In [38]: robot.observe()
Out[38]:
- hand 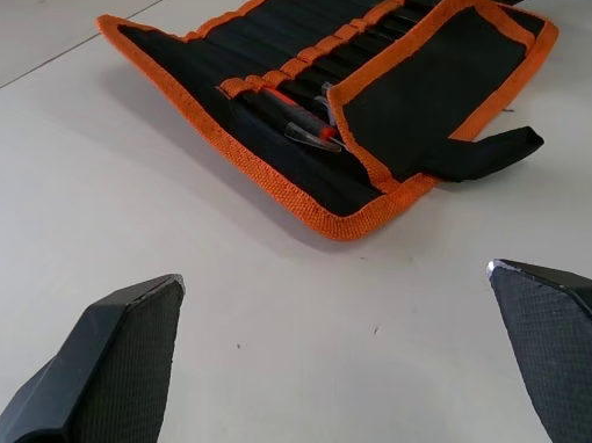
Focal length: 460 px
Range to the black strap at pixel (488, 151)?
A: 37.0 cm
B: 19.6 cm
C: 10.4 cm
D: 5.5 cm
B
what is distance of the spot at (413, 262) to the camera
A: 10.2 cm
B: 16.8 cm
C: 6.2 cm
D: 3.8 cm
B
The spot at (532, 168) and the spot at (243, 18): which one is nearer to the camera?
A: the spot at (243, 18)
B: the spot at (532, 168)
B
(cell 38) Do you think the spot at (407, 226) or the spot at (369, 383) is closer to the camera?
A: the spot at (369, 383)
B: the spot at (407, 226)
A
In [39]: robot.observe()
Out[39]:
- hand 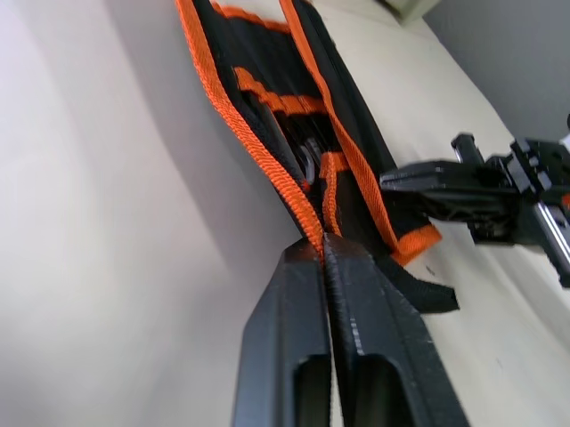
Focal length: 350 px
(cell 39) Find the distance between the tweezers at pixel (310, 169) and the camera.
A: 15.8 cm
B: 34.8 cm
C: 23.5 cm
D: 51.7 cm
A
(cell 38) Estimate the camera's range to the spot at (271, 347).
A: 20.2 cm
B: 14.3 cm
B
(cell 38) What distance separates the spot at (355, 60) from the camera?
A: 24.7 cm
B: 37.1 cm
A
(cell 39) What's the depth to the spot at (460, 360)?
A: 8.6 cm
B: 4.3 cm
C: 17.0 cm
C
